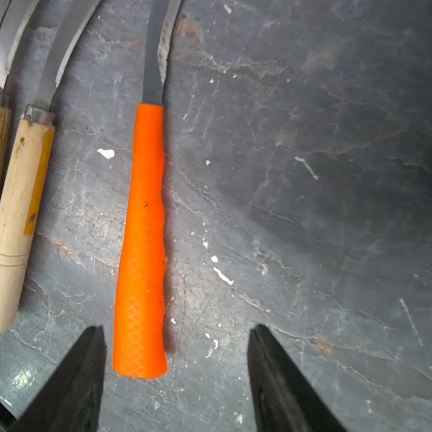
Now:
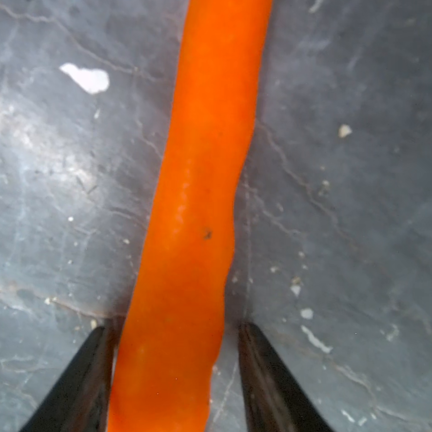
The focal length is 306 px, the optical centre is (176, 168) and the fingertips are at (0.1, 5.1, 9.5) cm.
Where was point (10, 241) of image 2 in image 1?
[77, 227]
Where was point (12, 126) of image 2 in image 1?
[79, 174]
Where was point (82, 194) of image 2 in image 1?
[106, 201]
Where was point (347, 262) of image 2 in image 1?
[226, 226]
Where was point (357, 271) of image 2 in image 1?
[233, 231]
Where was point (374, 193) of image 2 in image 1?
[229, 189]
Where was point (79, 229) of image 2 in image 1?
[104, 218]
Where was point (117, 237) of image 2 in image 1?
[120, 221]
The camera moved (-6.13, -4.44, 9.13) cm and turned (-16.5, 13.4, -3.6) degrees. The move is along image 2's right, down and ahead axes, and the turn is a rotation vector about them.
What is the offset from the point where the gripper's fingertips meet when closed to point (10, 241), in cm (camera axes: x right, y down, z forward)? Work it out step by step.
Match in image 1: (77, 227)
Lens distortion: small
Corrected for the turn = (77, 227) rotated by (16.5, -13.4, 3.6) degrees = (-10, 130)
Parallax in y = 130 − 241 = -111 px
Pixels from centre = 130 − 168 = -38 px
Depth = (focal length × move down − pixels from centre × move ahead) / parallax = (306 × (-4.44) − (-38) × 9.13) / (-111) = (-1358.64 − (-346.94)) / (-111) = -1011.7 / (-111) = 9.1 cm
Right of the camera ≈ -4.9 cm
Down from the camera ≈ 2.0 cm
From the fingertips = (right, down, depth) − fingertips = (-4.9, 2.0, 9.1) − (0.1, 5.1, 9.5) = (-5.0, -3.1, -0.4) cm
Between the fingers? no
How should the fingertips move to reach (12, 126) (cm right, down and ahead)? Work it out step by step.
Match in image 1: (79, 174)
Lens distortion: small
Corrected for the turn = (79, 174) rotated by (16.5, -13.4, 3.6) degrees = (-12, 69)
Parallax in y = 69 − 126 = -57 px
Pixels from centre = 69 − 168 = -99 px
Depth = (focal length × move down − pixels from centre × move ahead) / parallax = (306 × (-4.44) − (-99) × 9.13) / (-57) = (-1358.64 − (-903.87)) / (-57) = -454.77 / (-57) = 8.0 cm
Right of the camera = (x − centre x) × depth / focal length = (12 − 176) × 8.0 / 306 = -4.3 cm
Down from the camera = (y − centre y) × depth / focal length = (126 − 168) × 8.0 / 306 = -1.1 cm
From the fingertips = (right, down, depth) − fingertips = (-4.3, -1.1, 8.0) − (0.1, 5.1, 9.5) = (-4.4, -6.2, -1.5) cm
Between the fingers? no
